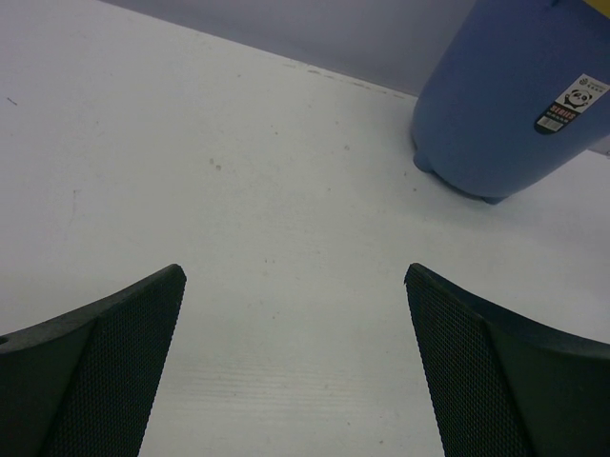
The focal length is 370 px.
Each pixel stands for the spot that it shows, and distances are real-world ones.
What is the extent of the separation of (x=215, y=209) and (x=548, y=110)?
35.7cm

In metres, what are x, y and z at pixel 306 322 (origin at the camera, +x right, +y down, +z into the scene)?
(-0.005, 0.088, 0.358)

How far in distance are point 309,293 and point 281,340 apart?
56 millimetres

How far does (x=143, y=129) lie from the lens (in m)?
0.411

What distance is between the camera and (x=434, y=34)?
55.9 cm

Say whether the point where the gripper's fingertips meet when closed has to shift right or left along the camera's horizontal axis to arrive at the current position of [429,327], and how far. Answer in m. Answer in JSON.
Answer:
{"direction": "right", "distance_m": 0.047}

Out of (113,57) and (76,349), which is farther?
(113,57)

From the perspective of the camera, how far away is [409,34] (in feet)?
1.837

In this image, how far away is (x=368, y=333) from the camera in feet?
1.224

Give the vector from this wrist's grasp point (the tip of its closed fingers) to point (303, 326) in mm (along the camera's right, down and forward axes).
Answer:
(1, 66, 207)

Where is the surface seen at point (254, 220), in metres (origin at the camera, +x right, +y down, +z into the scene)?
(-0.061, -0.012, 0.397)

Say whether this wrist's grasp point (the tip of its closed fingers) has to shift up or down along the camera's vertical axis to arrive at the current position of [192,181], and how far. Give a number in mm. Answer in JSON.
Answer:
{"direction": "up", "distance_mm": 78}

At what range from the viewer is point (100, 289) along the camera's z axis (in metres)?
0.313

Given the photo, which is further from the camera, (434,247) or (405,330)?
(434,247)

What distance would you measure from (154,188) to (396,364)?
0.302 meters

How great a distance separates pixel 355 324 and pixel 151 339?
10.84 inches

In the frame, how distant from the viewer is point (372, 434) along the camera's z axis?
1.064ft

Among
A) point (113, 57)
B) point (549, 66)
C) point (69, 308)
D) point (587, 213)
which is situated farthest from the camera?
point (587, 213)

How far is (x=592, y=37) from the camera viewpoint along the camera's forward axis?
0.316 m

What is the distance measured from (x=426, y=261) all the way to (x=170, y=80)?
0.387 metres

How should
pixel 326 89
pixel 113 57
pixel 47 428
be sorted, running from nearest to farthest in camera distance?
pixel 47 428 → pixel 113 57 → pixel 326 89

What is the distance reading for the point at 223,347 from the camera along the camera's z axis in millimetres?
322

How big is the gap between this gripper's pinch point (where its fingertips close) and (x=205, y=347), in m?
0.202

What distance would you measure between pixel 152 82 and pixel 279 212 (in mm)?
230

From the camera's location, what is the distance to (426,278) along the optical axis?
4.99 inches

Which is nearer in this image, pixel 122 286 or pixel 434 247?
pixel 122 286

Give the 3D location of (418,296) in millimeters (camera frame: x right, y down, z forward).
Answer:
(39, 23, 134)
